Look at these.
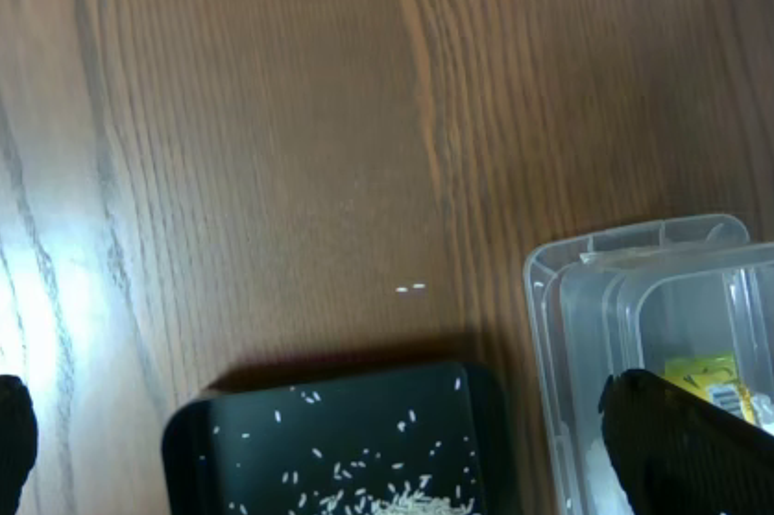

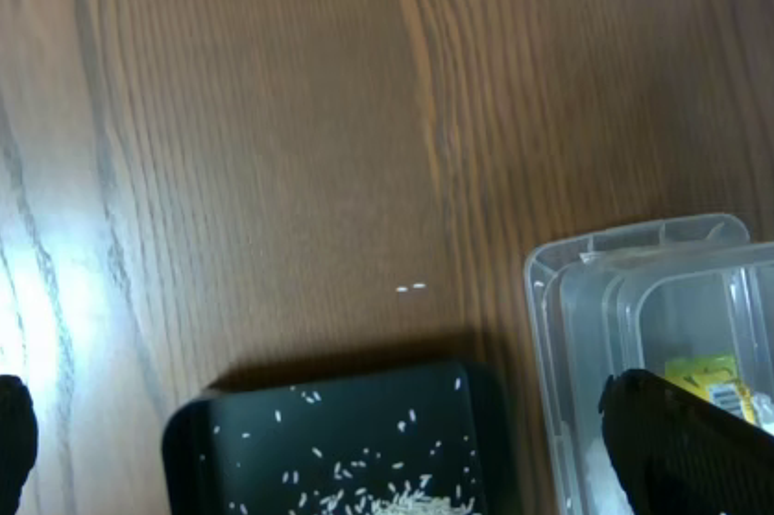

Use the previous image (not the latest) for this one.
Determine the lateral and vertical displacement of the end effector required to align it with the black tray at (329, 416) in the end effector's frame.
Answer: 1.0 centimetres right and 20.8 centimetres down.
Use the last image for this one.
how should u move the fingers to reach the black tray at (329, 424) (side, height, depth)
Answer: 1.0 centimetres right, 21.3 centimetres down and 19.2 centimetres forward.
